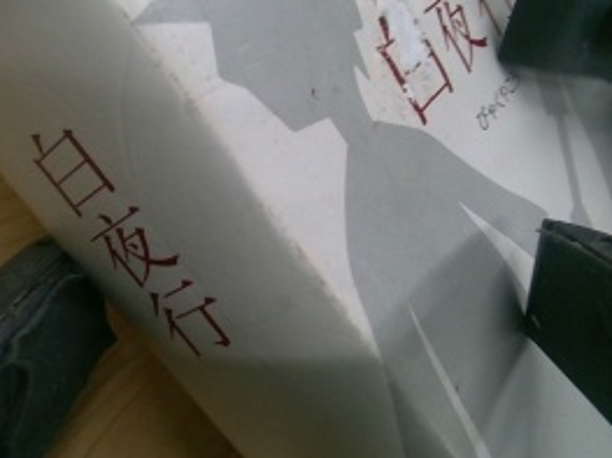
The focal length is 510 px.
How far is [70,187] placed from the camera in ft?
0.216

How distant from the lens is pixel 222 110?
0.062 m

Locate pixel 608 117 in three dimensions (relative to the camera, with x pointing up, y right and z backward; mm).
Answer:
(34, 90, -159)

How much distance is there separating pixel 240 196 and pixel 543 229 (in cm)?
5.7

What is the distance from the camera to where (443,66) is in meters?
0.096

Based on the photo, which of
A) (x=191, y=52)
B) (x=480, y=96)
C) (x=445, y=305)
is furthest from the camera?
(x=480, y=96)

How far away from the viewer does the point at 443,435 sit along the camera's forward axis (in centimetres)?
7.4

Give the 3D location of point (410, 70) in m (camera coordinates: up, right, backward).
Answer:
(0.028, 0.018, -0.090)

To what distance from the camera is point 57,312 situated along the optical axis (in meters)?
0.069

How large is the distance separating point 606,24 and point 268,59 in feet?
0.250

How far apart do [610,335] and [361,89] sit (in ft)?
0.170

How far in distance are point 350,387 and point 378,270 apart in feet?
0.054

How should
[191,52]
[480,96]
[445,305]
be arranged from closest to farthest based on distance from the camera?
1. [191,52]
2. [445,305]
3. [480,96]

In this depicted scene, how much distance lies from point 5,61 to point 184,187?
0.027 m

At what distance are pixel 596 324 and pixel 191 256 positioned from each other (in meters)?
0.061

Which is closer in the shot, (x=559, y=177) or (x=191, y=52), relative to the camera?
(x=191, y=52)

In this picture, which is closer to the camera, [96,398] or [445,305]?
[445,305]

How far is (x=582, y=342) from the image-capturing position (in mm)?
84

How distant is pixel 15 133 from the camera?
65mm

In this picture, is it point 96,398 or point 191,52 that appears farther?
point 96,398

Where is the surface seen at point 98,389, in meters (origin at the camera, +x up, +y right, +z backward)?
(-0.036, -0.046, -0.109)

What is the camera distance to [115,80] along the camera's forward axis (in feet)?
0.192

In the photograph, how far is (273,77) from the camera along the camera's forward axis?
69 mm
